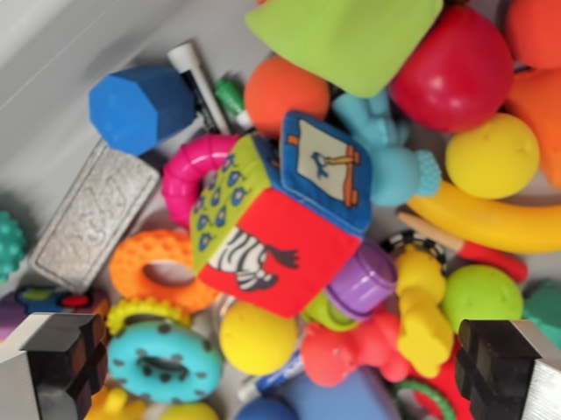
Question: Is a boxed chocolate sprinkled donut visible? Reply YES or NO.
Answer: NO

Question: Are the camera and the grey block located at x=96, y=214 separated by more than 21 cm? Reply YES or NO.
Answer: YES

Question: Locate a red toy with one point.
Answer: x=337, y=354

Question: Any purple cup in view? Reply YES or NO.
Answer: YES

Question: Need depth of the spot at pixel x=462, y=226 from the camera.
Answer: That's 34.4 cm.

